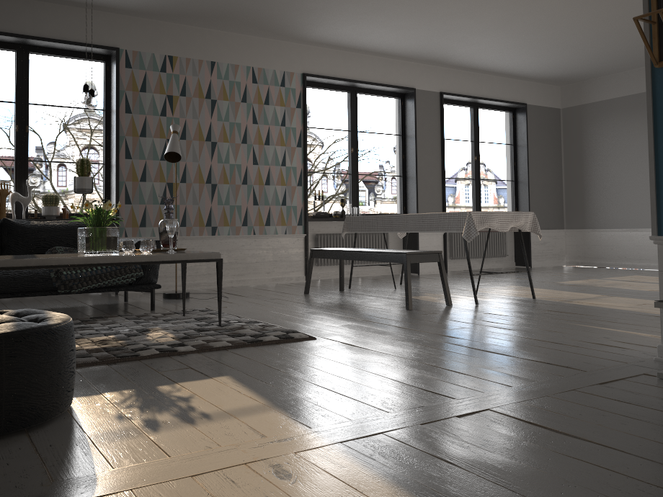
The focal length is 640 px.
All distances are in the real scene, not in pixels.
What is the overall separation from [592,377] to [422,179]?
6397 millimetres

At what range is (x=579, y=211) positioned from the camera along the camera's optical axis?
409 inches

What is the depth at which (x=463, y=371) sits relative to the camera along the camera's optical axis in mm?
2923

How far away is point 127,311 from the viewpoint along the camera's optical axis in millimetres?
5270

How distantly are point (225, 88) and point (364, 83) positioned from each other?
1987mm

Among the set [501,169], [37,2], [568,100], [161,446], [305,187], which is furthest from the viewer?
[501,169]

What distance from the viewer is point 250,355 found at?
11.0 ft

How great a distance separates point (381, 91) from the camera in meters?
8.82

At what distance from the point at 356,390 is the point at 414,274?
6.43m

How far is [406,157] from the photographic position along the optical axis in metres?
9.02

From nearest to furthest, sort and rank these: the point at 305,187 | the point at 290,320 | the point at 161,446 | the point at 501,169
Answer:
the point at 161,446, the point at 290,320, the point at 305,187, the point at 501,169

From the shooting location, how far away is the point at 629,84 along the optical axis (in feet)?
31.3

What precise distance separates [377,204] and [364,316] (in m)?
42.4

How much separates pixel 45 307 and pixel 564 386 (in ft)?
14.9

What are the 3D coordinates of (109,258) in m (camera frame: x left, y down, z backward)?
(1.33, 0.06, -3.84)

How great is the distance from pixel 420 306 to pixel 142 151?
3.52 metres

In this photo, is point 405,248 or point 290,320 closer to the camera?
point 290,320

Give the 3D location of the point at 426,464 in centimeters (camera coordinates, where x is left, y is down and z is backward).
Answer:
(-26, 59, -181)

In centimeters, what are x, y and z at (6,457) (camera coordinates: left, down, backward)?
(94, 60, -189)

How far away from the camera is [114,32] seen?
21.8 feet

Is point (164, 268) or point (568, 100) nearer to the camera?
point (164, 268)

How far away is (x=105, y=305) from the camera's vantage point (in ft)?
18.7

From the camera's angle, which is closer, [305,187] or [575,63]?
[305,187]
